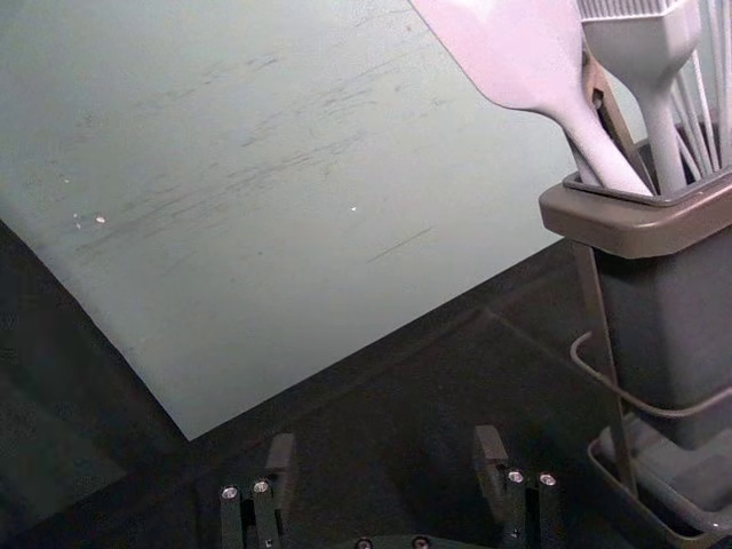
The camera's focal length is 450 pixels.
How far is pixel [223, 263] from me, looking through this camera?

Approx. 661 millimeters

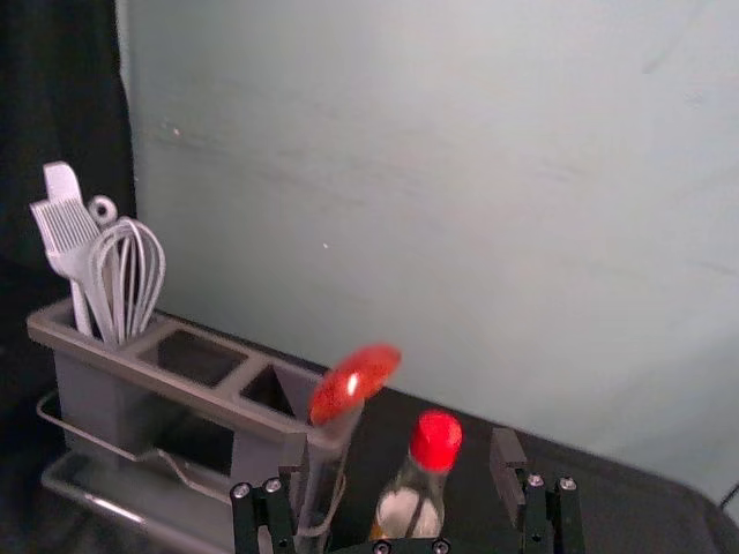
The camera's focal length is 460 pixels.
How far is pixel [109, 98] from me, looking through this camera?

Approx. 800 millimeters

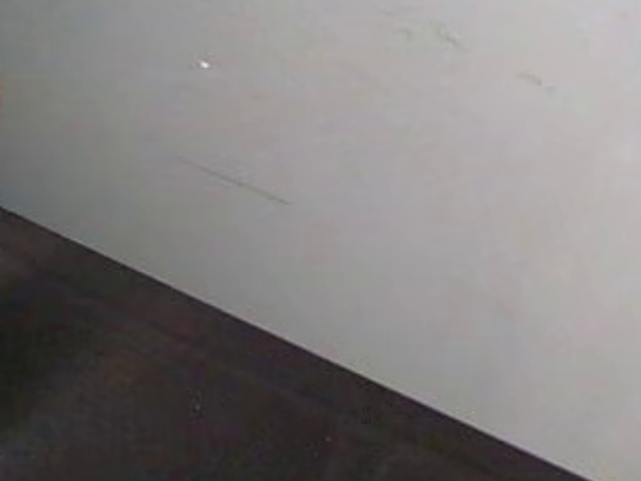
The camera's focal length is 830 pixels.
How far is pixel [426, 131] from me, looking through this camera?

Approx. 688 millimeters

